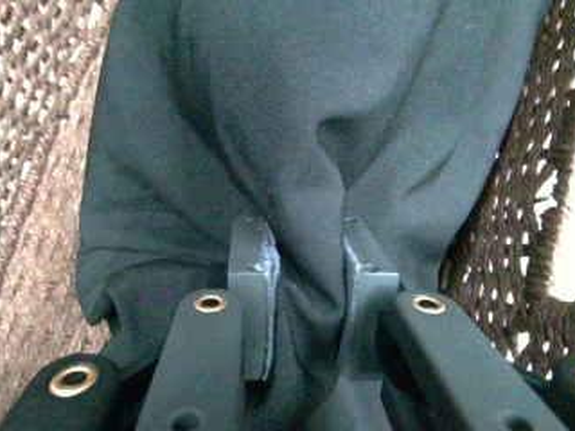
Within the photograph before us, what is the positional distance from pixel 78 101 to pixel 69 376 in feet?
0.71

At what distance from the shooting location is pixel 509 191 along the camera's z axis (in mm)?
192

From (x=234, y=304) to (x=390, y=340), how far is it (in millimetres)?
29

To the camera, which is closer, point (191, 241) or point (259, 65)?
point (259, 65)

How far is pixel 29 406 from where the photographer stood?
4.8cm

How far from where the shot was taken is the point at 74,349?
0.21 m

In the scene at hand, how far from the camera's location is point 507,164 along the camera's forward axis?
20.1 centimetres

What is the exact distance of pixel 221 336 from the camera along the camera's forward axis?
0.205 ft

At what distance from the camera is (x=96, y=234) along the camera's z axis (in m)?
0.15

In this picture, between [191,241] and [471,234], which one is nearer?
[191,241]

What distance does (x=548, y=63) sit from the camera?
0.636ft

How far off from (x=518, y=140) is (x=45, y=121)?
0.25m

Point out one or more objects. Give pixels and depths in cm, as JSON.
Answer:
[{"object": "cloth", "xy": [302, 135], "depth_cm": 7.7}]

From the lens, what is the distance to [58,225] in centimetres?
21.6

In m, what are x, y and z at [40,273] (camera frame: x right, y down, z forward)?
(-0.142, 0.034, 0.212)

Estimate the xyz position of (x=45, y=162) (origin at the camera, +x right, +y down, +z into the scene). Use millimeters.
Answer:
(-143, -31, 220)

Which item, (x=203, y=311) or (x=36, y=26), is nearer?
(x=203, y=311)
